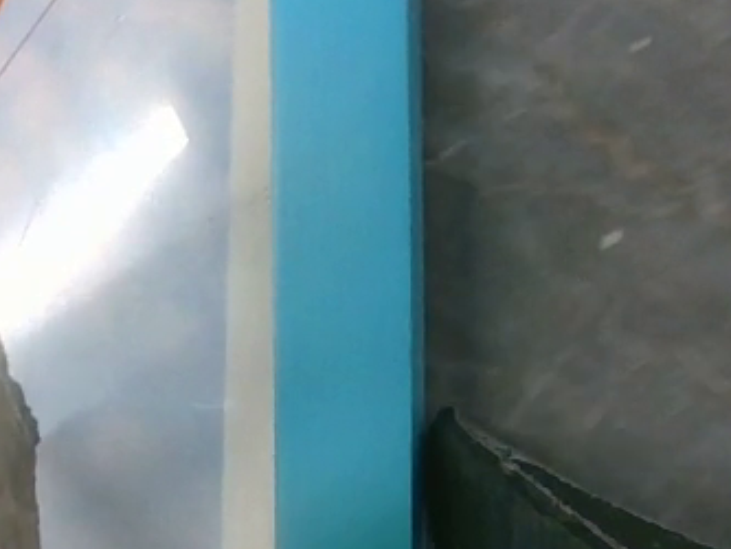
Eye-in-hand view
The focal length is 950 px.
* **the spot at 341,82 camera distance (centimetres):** 14
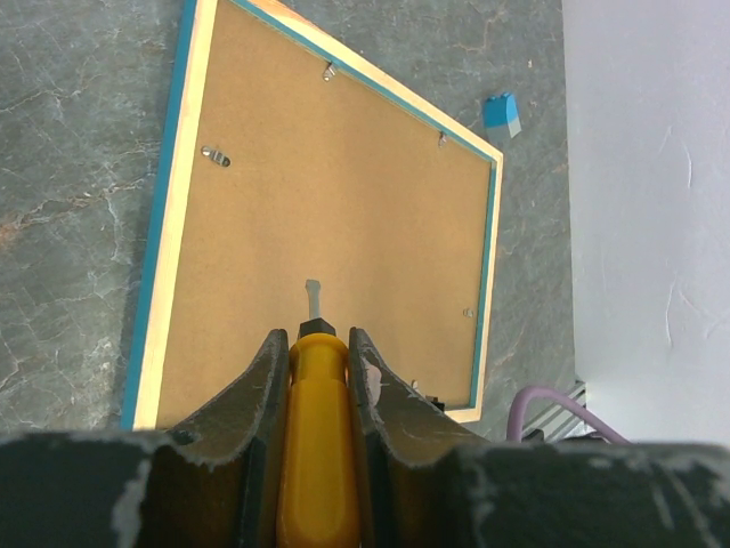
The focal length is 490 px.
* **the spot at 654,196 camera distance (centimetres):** 83
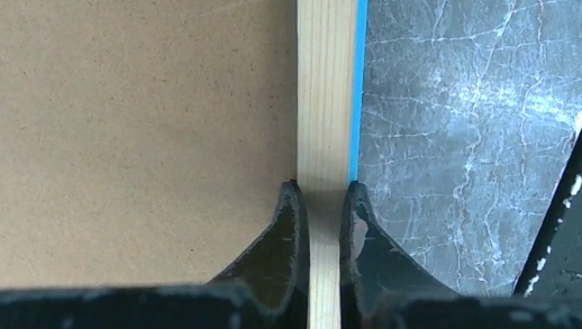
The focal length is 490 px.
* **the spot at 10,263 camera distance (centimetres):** 21
